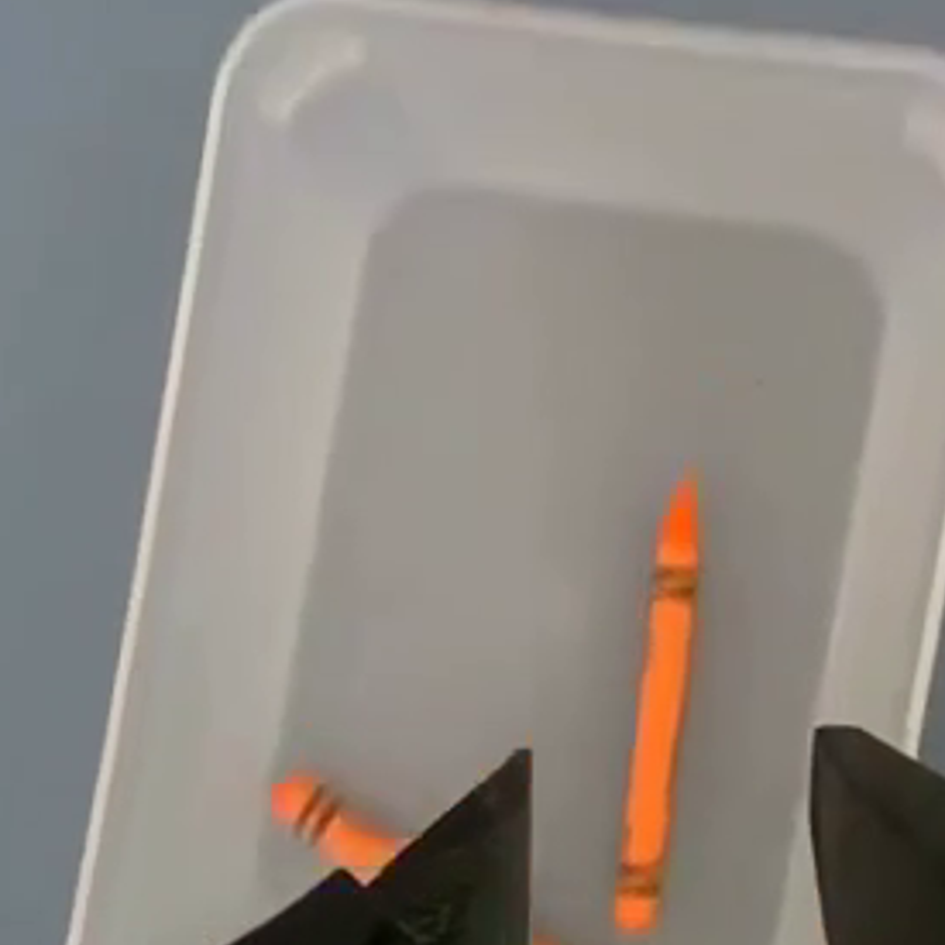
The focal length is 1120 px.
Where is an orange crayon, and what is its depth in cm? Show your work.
Location: (664, 668)
Endpoints: (633, 933), (689, 476)
Span in the image = √((689 - 633)² + (933 - 476)²) = 460 px
Real span ≈ 9.5 cm
Distance from the camera = focal length × real span / span in the image = 1120 × 9.5 / 460 = 23.1 cm
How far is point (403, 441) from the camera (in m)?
0.241
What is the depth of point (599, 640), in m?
0.236
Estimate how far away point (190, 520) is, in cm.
19.4
